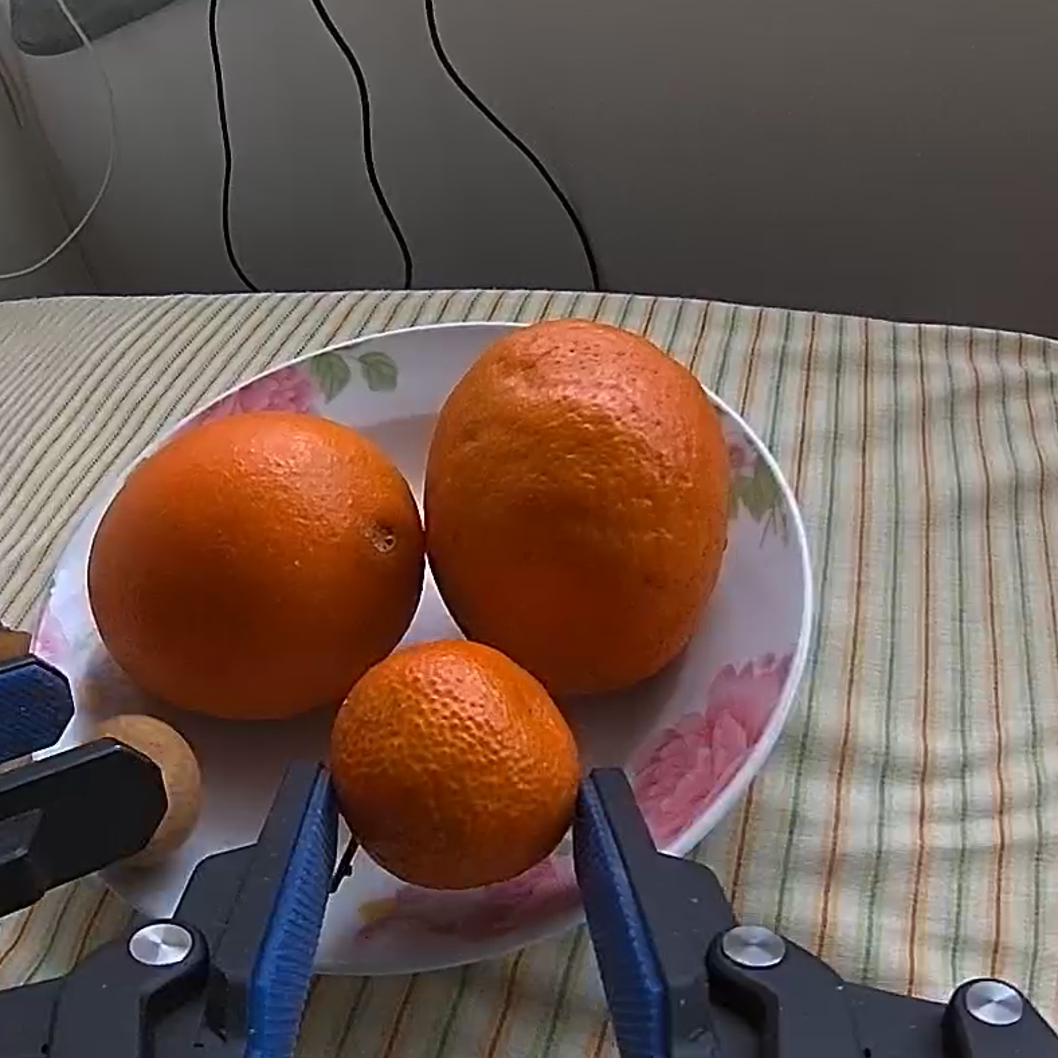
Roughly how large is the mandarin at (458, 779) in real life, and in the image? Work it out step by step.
True span: about 3.7 cm
Opposite edges: (424, 640), (486, 890)
Span in pixels = sqrt((486 - 424)^2 + (890 - 640)^2) = 258 px
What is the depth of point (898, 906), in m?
0.136
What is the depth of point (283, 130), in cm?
43.9
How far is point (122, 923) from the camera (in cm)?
16.6
